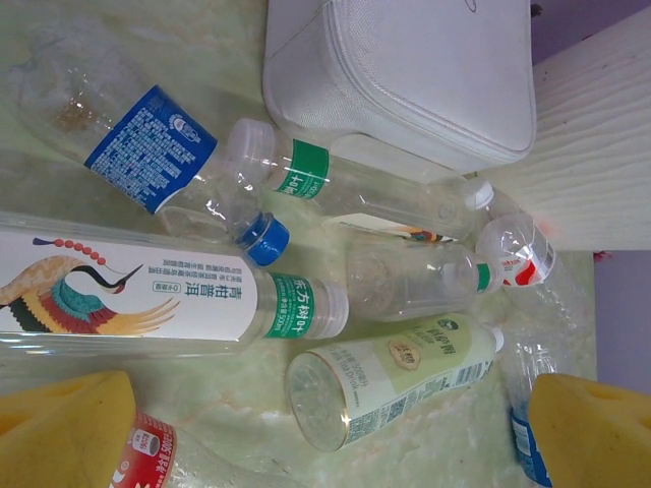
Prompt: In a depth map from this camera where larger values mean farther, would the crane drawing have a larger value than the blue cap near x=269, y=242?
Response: no

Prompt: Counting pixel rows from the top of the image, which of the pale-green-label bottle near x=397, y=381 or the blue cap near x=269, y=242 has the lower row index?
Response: the blue cap

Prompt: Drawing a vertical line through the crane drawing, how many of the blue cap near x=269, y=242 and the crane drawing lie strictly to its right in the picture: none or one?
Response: one

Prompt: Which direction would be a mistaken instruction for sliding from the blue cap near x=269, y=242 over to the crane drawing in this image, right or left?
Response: right

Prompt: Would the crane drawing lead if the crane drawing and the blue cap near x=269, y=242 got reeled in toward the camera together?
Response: yes

